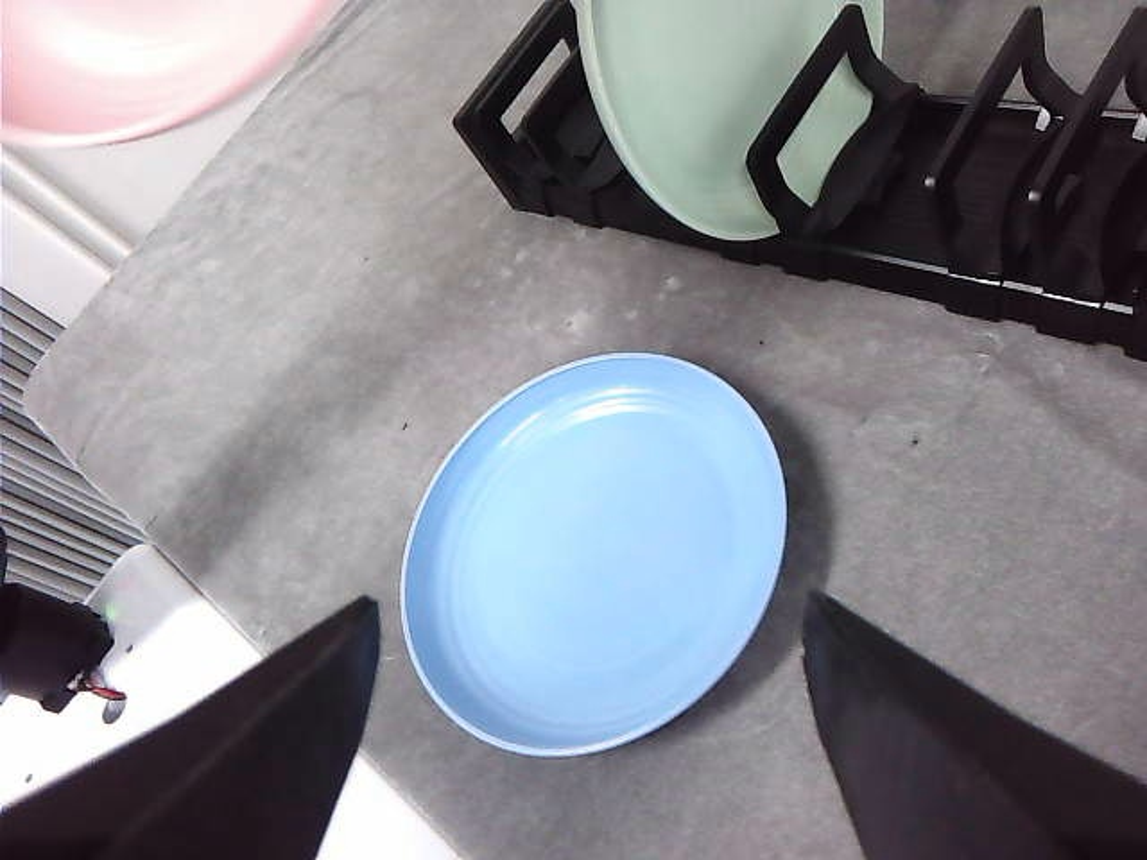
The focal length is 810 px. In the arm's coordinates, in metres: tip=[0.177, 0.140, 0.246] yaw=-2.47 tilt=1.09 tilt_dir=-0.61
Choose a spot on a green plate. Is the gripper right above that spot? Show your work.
Green plate: at (717, 108)
Where the gripper would land: (890, 857)
Offset right in the picture ≈ 0.001 m
Offset up in the picture ≈ 0.320 m
Picture right, in the arm's axes = (cos(yaw), sin(yaw)) = (cos(-2.47), sin(-2.47)) = (-0.783, -0.622)
Picture up, in the arm's axes = (-sin(yaw), cos(yaw)) = (0.622, -0.783)
Move = offset right × picture right + offset up × picture up = 0.001 × (-0.783, -0.622) + 0.320 × (0.622, -0.783) = (0.198, -0.251) m
Goal = tip + move = (0.177, 0.140) + (0.198, -0.251) = (0.375, -0.111) m
Length of the move = √(0.198² + (-0.251)²) = 0.320 m
Lined up (within 0.02 m)? 0.320 ≥ 0.02, so no
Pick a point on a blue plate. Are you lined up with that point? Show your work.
Blue plate: at (595, 547)
Where the gripper would land: (890, 857)
Offset right in the picture ≈ -0.107 m
Offset up in the picture ≈ 0.137 m
Picture right, in the arm's axes = (cos(yaw), sin(yaw)) = (cos(-2.47), sin(-2.47)) = (-0.783, -0.622)
Picture up, in the arm's axes = (-sin(yaw), cos(yaw)) = (0.622, -0.783)
Move = offset right × picture right + offset up × picture up = -0.107 × (-0.783, -0.622) + 0.137 × (0.622, -0.783) = (0.169, -0.041) m
Goal = tip + move = (0.177, 0.140) + (0.169, -0.041) = (0.346, 0.099) m
Length of the move = √(0.169² + (-0.041)²) = 0.174 m
Lined up (within 0.02 m)? 0.174 ≥ 0.02, so no
